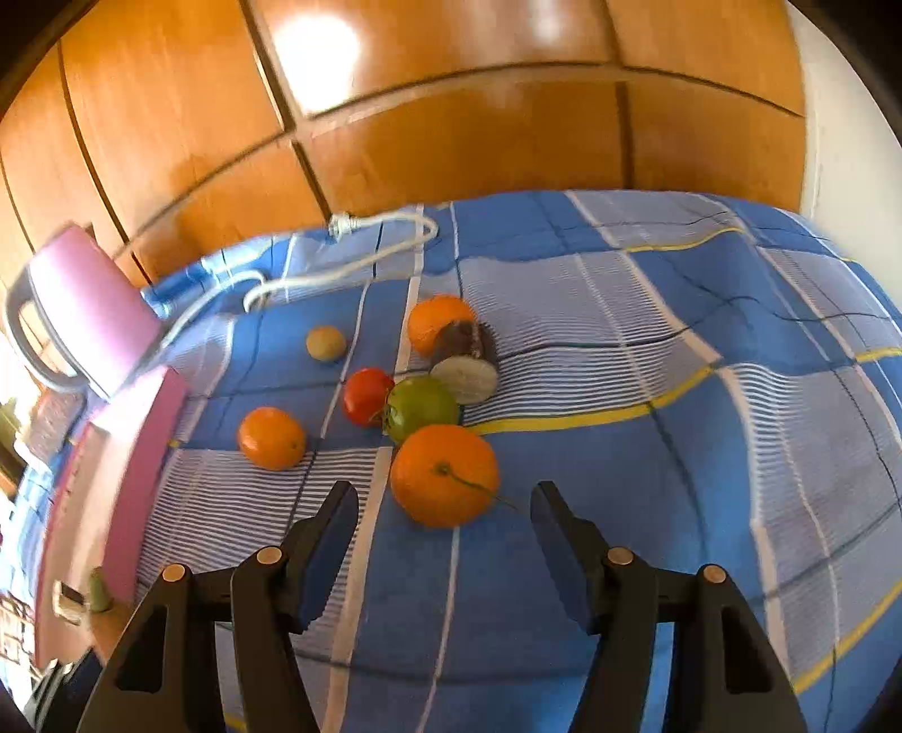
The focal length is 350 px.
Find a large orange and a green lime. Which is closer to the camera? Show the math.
Large orange: pixel (433, 314), depth ≈ 18.4 cm
Green lime: pixel (418, 403), depth ≈ 14.7 cm
Depths: 14.7 < 18.4
Closer: green lime
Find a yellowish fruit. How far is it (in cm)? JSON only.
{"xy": [327, 344], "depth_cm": 21.9}
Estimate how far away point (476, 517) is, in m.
0.133
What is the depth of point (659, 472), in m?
0.122
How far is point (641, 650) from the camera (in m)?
0.042
